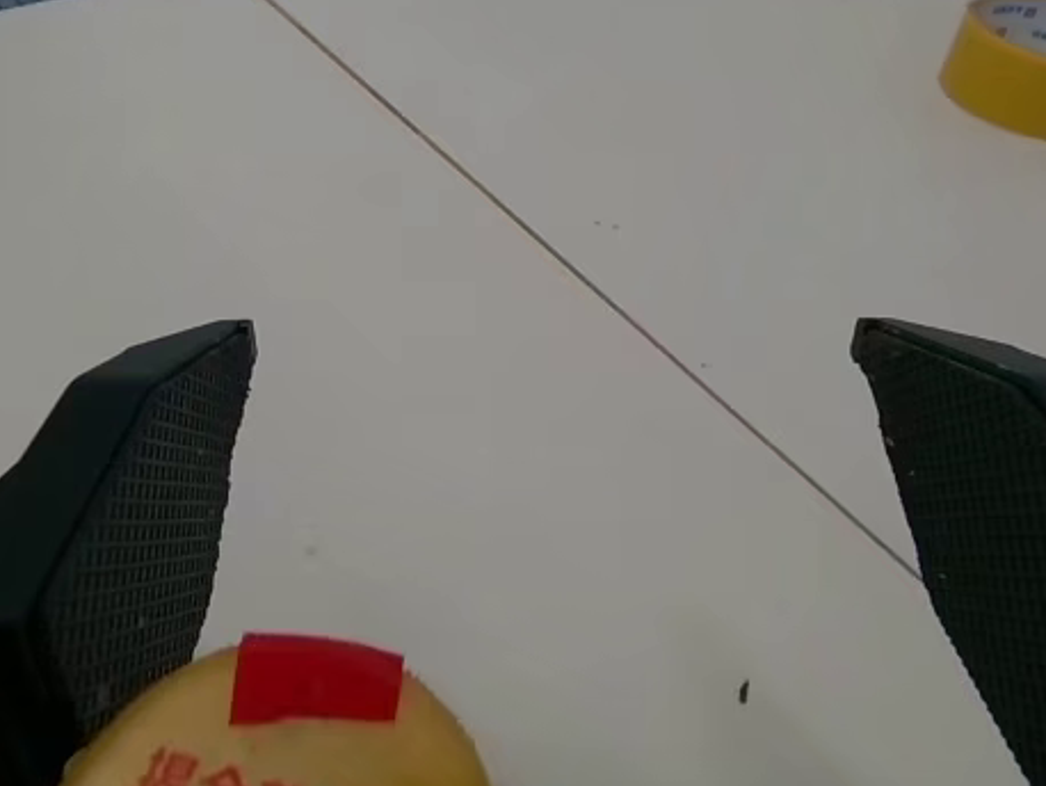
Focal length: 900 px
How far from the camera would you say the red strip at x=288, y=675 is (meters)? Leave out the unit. 0.063
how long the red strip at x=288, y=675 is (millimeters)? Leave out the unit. 12
